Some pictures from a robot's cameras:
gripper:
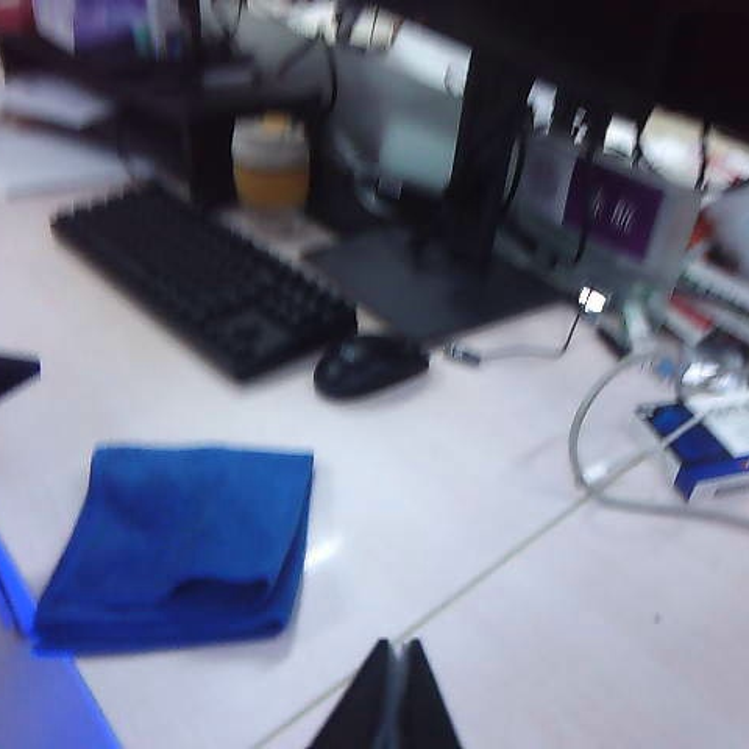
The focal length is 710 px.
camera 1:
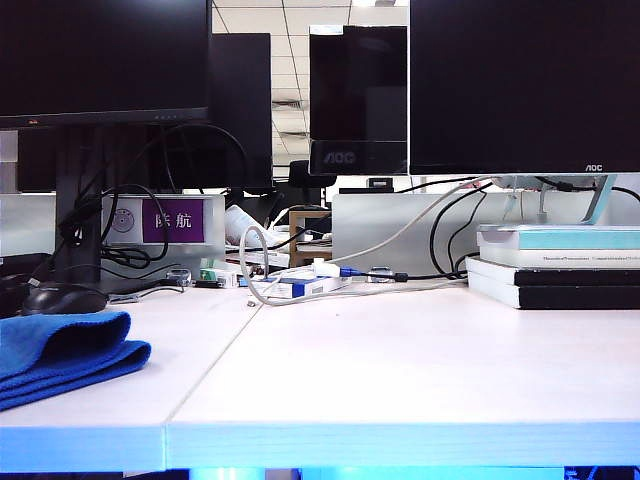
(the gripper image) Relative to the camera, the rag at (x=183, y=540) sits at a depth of 45.1 cm.
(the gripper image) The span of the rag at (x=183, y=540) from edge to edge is 14.9 cm.
